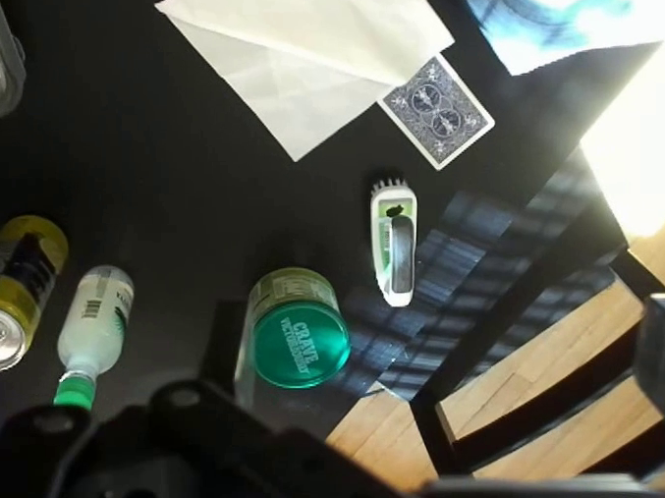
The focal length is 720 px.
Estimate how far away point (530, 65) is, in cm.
57.4
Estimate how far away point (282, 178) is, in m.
0.617
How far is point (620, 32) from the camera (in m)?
0.557
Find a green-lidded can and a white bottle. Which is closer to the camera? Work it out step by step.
Green-lidded can: pixel (299, 334), depth ≈ 60.7 cm
White bottle: pixel (94, 332), depth ≈ 54.9 cm
Depths: 54.9 < 60.7
Answer: white bottle
